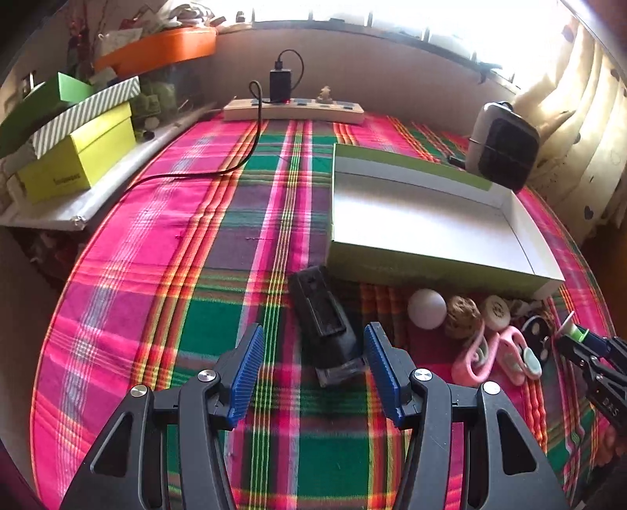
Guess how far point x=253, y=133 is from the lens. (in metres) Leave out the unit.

0.320

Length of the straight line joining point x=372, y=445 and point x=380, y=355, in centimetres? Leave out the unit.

6.0

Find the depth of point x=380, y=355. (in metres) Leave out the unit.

0.089

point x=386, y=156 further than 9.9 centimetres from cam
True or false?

True

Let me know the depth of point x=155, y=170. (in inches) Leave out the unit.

9.6

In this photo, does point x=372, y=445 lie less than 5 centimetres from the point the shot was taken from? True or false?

False

